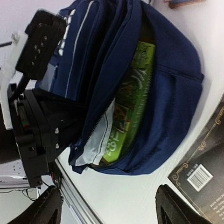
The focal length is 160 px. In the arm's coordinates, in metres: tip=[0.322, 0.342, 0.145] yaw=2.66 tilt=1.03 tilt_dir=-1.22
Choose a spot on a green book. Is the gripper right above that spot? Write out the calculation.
Green book: at (127, 107)
Going straight down, the gripper lands at: (195, 162)
Error right in the picture ≈ -0.050 m
Error up in the picture ≈ 0.069 m
Picture right, in the arm's axes = (cos(yaw), sin(yaw)) = (cos(2.66), sin(2.66)) = (-0.886, 0.463)
Picture up, in the arm's axes = (-sin(yaw), cos(yaw)) = (-0.463, -0.886)
Move = error right * picture right + error up * picture up = -0.050 * (-0.886, 0.463) + 0.069 * (-0.463, -0.886) = (0.012, -0.084) m
Goal = tip + move = (0.322, 0.342) + (0.012, -0.084) = (0.334, 0.258) m
Length of the move = sqrt(0.012^2 + (-0.084)^2) = 0.085 m
Lined up (within 0.02 m)? 0.085 >= 0.02, so no
